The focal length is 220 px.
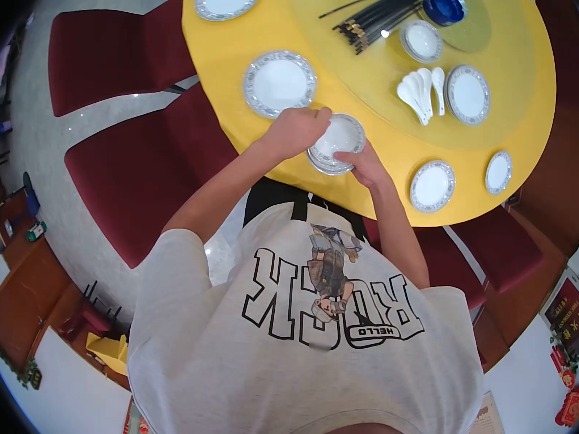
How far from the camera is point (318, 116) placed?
1.119ft

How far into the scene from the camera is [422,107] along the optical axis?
45.1 cm

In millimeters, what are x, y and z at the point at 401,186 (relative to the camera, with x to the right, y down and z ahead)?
(327, -88, 591)

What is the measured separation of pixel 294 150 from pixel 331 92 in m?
0.269

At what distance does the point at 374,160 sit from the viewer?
41.5cm

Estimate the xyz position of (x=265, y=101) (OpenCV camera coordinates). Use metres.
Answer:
(-0.061, -0.278, 0.486)

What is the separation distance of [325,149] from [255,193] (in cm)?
33.9

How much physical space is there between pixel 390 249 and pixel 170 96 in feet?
4.989

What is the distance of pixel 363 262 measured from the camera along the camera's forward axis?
0.333m

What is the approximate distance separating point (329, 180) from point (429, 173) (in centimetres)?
30.9

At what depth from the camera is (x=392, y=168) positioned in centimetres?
57.6

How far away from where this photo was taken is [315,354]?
18.6 centimetres

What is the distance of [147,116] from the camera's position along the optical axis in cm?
77.8

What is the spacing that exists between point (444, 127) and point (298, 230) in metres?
0.547

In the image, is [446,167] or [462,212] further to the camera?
[462,212]

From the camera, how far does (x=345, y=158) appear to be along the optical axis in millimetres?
427

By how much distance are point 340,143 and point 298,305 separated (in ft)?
1.047

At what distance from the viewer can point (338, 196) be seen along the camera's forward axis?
606 millimetres

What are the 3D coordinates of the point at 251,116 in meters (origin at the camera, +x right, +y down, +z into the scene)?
(-0.096, -0.245, 0.503)
